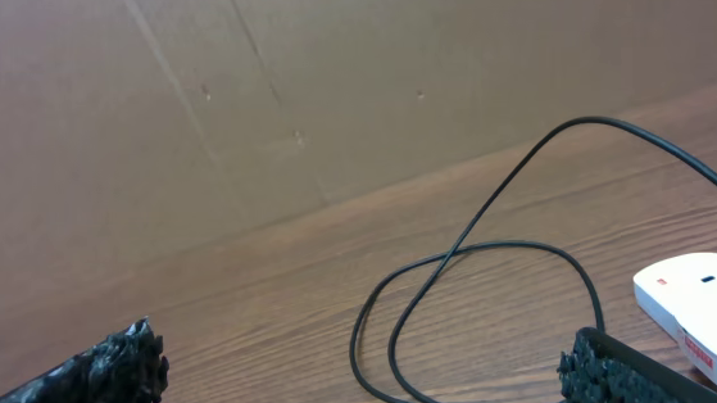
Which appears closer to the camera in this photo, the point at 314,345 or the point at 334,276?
the point at 314,345

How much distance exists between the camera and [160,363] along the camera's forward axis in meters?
0.095

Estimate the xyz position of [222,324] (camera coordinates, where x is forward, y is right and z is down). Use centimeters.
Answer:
(48.9, -15.7, 14.2)

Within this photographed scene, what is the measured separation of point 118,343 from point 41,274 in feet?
2.966

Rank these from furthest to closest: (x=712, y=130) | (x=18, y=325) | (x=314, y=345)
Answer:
(x=18, y=325)
(x=712, y=130)
(x=314, y=345)

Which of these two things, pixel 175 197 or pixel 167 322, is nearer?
pixel 167 322

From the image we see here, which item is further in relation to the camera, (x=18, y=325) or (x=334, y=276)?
(x=18, y=325)

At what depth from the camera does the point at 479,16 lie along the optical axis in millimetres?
534

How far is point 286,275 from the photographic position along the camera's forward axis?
0.529 meters

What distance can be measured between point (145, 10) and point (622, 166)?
64.0cm

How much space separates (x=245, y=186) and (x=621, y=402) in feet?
2.115

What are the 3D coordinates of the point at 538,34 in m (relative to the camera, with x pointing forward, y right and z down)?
(0.536, 0.238, -0.221)

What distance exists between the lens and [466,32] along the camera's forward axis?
1.785ft

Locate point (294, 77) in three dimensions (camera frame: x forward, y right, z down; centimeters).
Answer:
(59.3, -9.1, -17.7)

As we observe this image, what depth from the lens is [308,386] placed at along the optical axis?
35.4 centimetres

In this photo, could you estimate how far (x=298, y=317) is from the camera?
0.444m

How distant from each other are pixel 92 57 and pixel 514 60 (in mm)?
601

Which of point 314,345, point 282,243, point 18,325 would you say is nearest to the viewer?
point 314,345

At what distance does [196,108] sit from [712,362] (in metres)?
0.636

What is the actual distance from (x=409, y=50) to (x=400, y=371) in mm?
414

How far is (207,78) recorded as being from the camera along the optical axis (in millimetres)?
607

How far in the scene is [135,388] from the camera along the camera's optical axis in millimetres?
84

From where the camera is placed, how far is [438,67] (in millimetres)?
567
